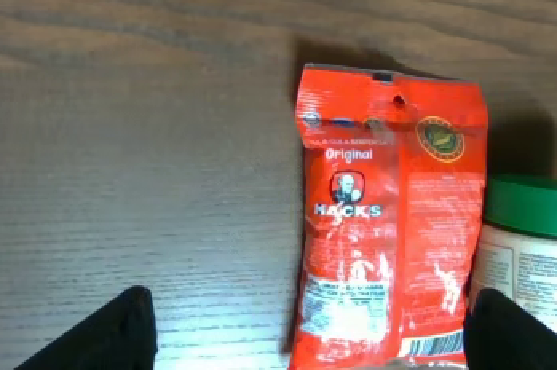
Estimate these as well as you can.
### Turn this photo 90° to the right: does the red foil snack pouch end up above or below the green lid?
above

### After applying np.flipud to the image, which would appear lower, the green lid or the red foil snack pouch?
the red foil snack pouch

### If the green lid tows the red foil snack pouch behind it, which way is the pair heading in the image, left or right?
right

